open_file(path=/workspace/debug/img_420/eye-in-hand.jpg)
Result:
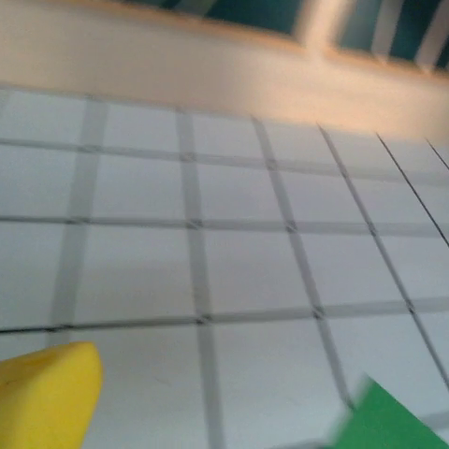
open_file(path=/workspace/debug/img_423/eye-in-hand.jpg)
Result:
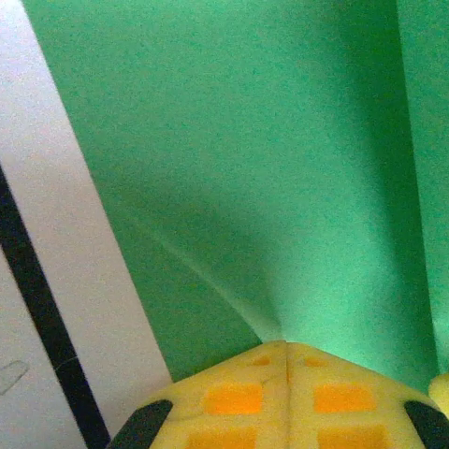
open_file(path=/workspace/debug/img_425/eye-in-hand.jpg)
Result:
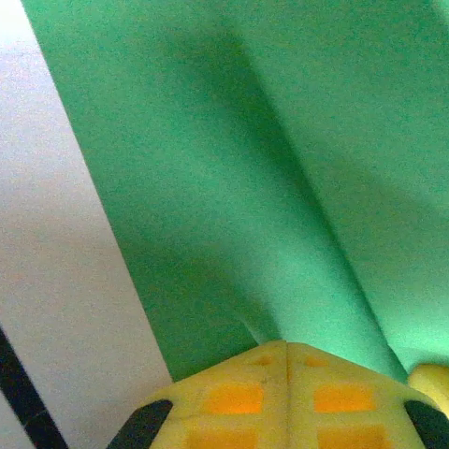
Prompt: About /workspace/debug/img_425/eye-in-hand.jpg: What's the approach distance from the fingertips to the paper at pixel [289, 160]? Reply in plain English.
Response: In the gripper's forward direction, the gap from the tips to the paper at pixel [289, 160] measures 0.019 metres.

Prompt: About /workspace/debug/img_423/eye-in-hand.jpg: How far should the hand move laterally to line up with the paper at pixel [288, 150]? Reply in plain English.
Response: Seen from the wrist camera, the paper at pixel [288, 150] is offset from the fingertips by 0.001 metres right.

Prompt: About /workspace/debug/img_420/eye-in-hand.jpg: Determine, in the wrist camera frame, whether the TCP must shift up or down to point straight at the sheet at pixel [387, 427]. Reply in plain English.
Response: From the wrist cam's viewpoint, getting the tool on the sheet at pixel [387, 427] means going down.

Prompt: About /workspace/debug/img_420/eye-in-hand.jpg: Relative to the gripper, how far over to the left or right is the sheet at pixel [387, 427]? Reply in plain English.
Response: The side offset from the fingertips to the sheet at pixel [387, 427] works out to 0.080 metres right.

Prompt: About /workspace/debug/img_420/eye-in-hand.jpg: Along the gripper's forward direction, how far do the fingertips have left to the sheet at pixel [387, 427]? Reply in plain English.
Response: The approach-axis offset between the TCP and the sheet at pixel [387, 427] is 0.109 metres.

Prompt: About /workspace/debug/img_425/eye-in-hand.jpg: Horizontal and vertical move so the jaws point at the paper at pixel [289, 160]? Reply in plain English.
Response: The in-plane displacement between the gripper axis and the paper at pixel [289, 160] amounts to 0.001 metres right and 0.047 metres up.

